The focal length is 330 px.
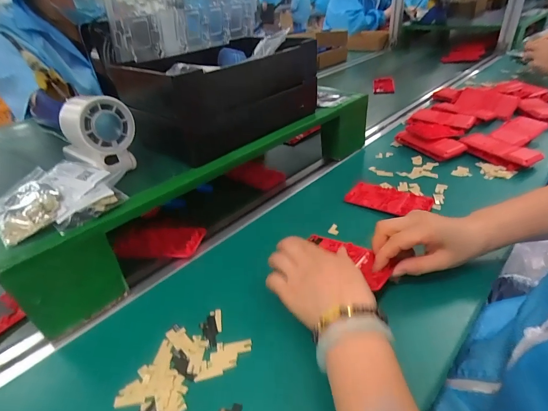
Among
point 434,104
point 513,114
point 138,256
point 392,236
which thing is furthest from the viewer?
point 434,104

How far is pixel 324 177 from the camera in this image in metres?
0.586

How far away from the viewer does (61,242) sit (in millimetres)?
312

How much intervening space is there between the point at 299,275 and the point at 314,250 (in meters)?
0.041

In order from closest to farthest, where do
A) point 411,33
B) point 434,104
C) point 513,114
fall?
point 513,114
point 434,104
point 411,33

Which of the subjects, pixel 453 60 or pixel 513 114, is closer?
pixel 513 114

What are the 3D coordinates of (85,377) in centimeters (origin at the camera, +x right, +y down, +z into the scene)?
(-28.2, 25.9, 49.7)

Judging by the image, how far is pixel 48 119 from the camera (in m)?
0.611

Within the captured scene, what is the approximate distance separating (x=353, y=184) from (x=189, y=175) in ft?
0.928

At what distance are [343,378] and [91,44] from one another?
0.798 meters

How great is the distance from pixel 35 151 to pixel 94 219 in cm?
33.3

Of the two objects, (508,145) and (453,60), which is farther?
(453,60)

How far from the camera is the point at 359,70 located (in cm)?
124.7

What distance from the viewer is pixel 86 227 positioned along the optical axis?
0.326 metres

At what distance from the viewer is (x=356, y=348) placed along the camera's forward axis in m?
0.239

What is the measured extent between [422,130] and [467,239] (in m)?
0.369

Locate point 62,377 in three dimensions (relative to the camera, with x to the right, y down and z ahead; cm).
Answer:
(-30.6, 25.1, 48.1)

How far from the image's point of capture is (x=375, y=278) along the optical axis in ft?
1.131

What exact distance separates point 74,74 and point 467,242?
1.074 m

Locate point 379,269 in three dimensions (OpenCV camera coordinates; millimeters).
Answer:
(113, 69, 355)

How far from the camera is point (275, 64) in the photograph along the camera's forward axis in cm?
46.2

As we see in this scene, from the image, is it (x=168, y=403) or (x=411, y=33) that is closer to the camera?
(x=168, y=403)

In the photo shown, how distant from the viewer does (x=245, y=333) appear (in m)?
0.340
